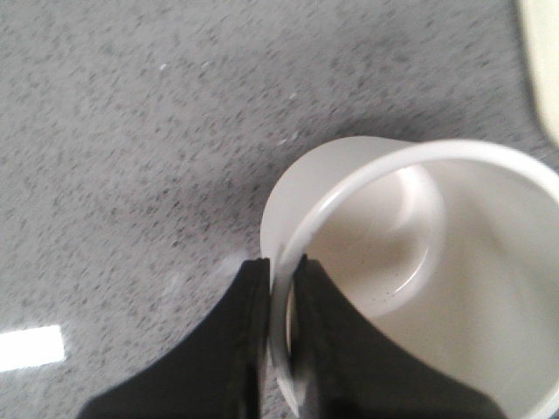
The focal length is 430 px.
### camera to the spot at 276,92 longer than camera to the spot at 511,340? Write 1 for yes and 0 for no.
1

### is the spot at 352,31 behind the mug near 437,289 depth-wise
Write 1 for yes and 0 for no. (Use NOT_FOUND if it's out of view.)
1

### Locate a grey table with one point. (Use NOT_FOUND if it's out of view.)
132,131

